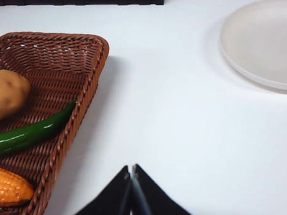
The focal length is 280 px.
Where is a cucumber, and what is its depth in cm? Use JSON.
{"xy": [15, 137], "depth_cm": 34.2}
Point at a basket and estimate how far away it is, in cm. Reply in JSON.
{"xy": [91, 78], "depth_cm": 36.0}
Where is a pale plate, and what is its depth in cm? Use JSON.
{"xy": [276, 42], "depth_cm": 43.7}
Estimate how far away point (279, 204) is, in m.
0.299
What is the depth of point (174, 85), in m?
0.418
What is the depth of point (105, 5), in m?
0.570
